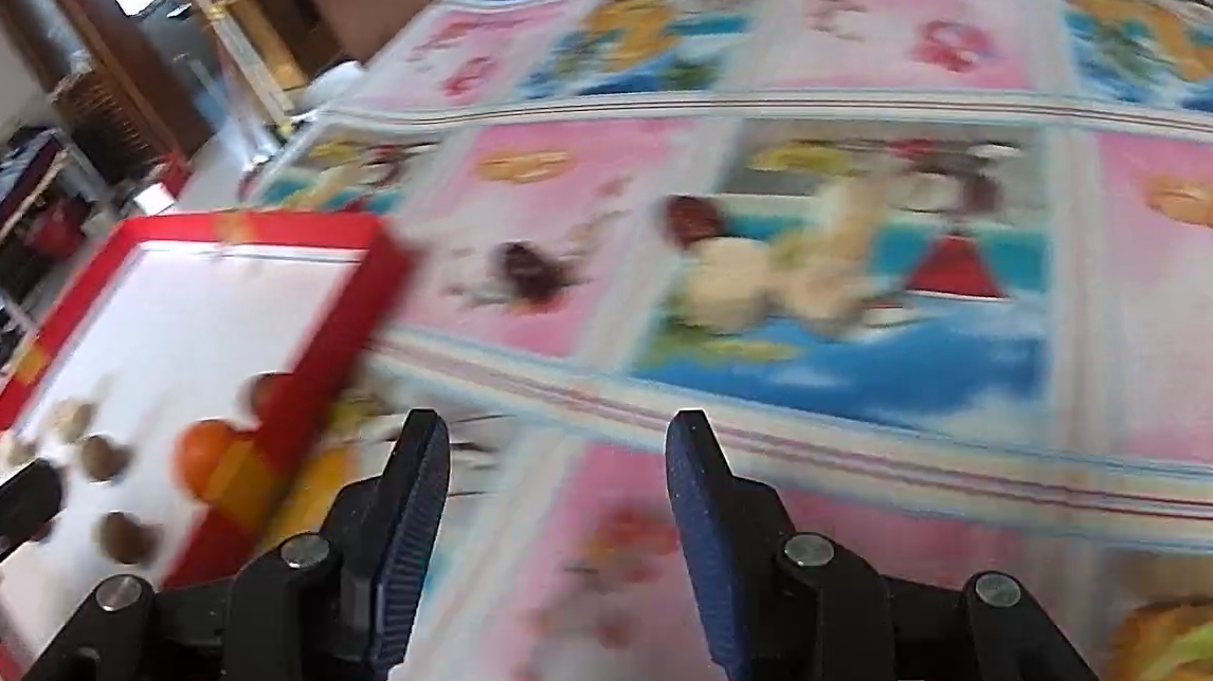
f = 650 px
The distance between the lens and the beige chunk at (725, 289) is 20 cm.
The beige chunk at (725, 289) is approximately 3 cm in width.
